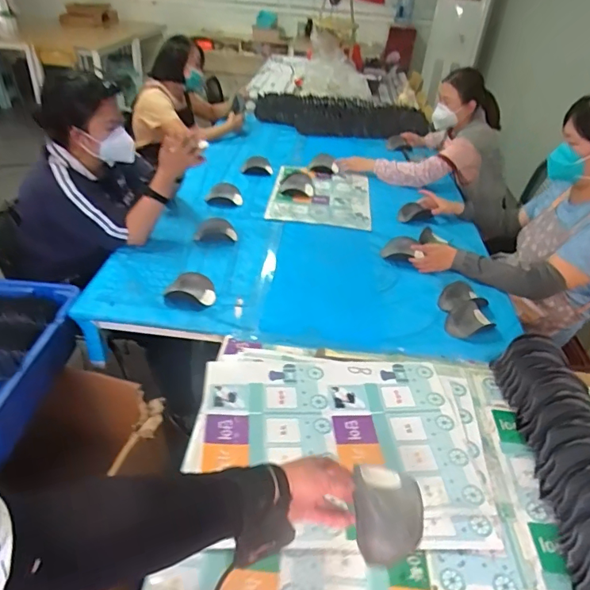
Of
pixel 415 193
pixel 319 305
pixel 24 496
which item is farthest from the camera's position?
pixel 415 193

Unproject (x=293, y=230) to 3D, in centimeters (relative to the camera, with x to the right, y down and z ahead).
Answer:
(-0.7, -23.9, 177.5)

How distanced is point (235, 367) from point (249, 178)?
1262 mm

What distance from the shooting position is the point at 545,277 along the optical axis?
152.9 centimetres

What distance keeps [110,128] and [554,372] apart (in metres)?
1.456

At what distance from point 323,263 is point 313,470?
3.194ft

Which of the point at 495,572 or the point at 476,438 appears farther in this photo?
the point at 476,438

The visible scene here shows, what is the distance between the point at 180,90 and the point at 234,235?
145.4cm

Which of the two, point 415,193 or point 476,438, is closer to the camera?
point 476,438

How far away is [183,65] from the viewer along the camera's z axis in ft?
8.515

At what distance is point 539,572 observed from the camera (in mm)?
801

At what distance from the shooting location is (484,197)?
2331 millimetres

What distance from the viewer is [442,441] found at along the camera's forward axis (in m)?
1.006

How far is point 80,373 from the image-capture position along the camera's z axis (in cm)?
133.5

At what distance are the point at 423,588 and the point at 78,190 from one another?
1460 millimetres

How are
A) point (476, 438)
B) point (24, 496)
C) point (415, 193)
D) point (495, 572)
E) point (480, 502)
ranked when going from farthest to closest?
point (415, 193), point (476, 438), point (480, 502), point (495, 572), point (24, 496)

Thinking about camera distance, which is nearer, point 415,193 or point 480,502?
point 480,502

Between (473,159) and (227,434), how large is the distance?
6.397ft

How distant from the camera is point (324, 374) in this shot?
114.2cm

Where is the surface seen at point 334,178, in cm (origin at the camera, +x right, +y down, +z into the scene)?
(18.3, -54.2, 224.5)

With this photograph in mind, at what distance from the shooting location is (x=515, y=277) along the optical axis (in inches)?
61.45

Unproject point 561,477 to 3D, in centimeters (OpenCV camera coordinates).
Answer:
(48.6, 33.4, 87.7)

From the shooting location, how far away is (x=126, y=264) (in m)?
1.481
